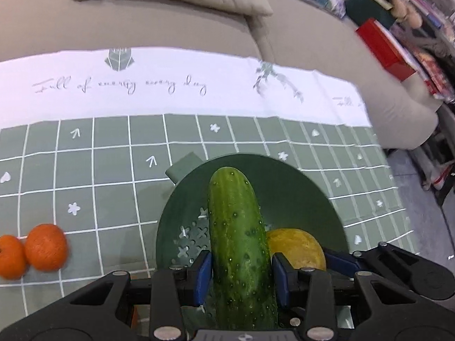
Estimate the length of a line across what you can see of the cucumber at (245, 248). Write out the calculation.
Physical size ≈ 3.2 cm
Endpoints: (211, 251), (268, 246)
Apparent size = √((268 - 211)² + (251 - 246)²) = 57 px
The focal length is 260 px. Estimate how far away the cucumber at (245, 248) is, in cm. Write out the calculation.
Depth = focal length · physical size / apparent size = 260 · 3.2 / 57 = 14.6 cm
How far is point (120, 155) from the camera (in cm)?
27.7
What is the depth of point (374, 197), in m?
0.43
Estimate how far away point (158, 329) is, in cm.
6.2
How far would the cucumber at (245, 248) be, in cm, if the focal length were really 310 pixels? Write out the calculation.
Depth = focal length · physical size / apparent size = 310 · 3.2 / 57 = 17.4 cm
